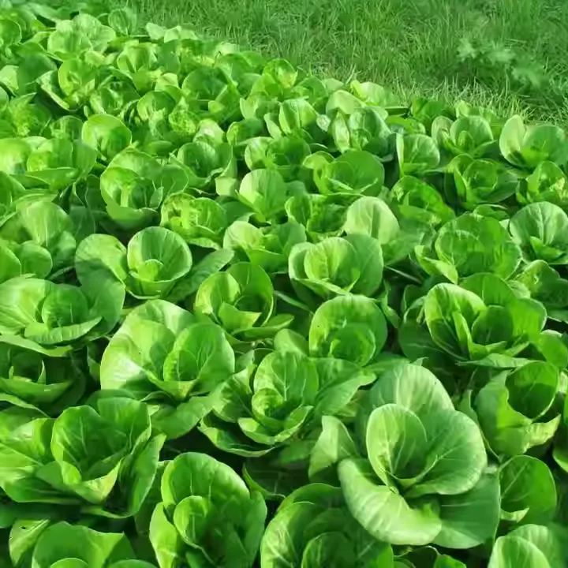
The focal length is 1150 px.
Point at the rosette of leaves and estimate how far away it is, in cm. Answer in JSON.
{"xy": [412, 465], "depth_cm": 165.8}
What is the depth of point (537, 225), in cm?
214.7
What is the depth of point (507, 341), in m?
1.844
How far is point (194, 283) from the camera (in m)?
2.001
